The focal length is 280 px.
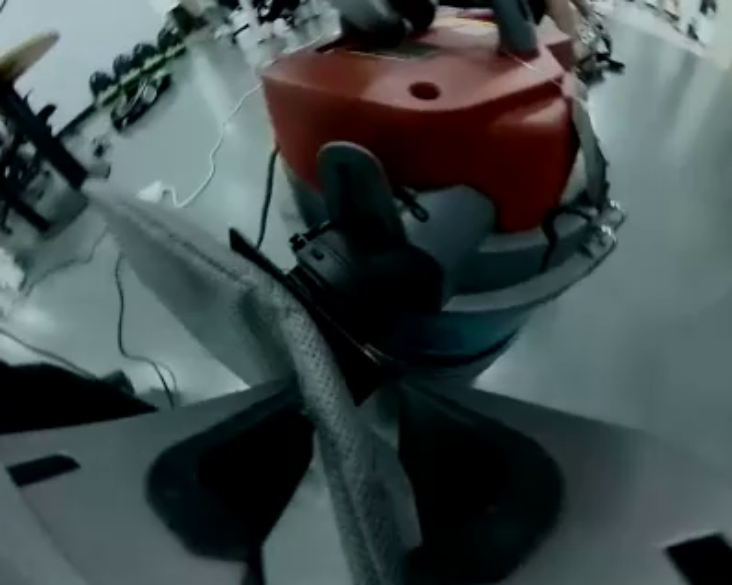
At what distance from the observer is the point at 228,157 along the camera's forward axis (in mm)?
878

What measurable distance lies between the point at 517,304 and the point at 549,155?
10.0 centimetres

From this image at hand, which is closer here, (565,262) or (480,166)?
(480,166)

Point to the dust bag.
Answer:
[320, 407]

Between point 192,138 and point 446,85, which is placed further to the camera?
point 192,138

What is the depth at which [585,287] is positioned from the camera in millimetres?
497

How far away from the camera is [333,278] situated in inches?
5.48

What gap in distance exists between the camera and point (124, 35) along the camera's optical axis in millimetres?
1754

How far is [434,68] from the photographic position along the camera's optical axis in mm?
115

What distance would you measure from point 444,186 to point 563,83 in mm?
100

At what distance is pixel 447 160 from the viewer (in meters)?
0.120

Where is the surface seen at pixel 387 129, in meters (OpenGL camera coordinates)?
(0.011, 0.073, -0.112)

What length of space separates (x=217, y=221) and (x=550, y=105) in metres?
0.827

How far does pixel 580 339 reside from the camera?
46.1 centimetres

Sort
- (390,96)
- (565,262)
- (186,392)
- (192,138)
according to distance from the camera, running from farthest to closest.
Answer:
(192,138), (186,392), (565,262), (390,96)

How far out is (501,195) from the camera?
139 mm

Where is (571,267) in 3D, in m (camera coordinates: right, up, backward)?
(0.152, 0.013, -0.182)

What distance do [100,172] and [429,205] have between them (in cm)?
182.1
